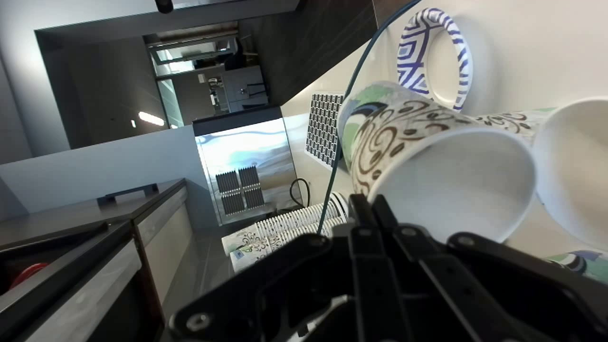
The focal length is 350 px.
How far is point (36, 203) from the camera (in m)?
2.073
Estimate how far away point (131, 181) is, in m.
2.175
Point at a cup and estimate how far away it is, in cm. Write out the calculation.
Position in the image: (571, 139)
Endpoints: (570, 103), (570, 233)
Span in the image = 233 - 103 = 130 px
Real span ≈ 8.5 cm
Distance from the camera = focal length · real span / span in the image = 350 · 8.5 / 130 = 22.9 cm
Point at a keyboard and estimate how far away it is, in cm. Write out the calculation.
Position in the image: (321, 136)
Endpoints: (319, 162), (328, 92)
Span in the image = √((328 - 319)² + (162 - 92)²) = 71 px
Real span ≈ 20.5 cm
Distance from the camera = focal length · real span / span in the image = 350 · 20.5 / 71 = 101.1 cm
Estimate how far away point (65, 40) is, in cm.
318.5
